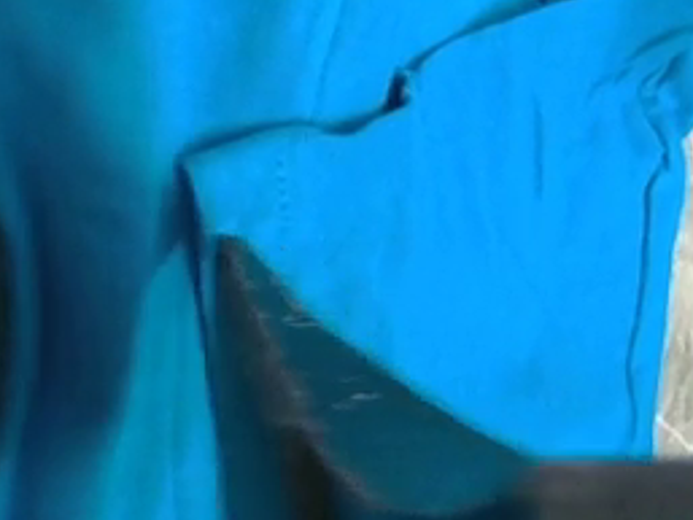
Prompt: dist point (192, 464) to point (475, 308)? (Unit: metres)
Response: about 0.096 m

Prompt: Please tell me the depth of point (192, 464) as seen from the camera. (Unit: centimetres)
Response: about 17.9 cm

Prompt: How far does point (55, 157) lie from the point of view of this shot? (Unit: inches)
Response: about 5.7 in

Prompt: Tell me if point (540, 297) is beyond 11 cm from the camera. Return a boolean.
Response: true

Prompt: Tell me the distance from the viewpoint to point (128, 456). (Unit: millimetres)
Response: about 162 mm

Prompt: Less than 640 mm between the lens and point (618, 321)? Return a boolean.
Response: true

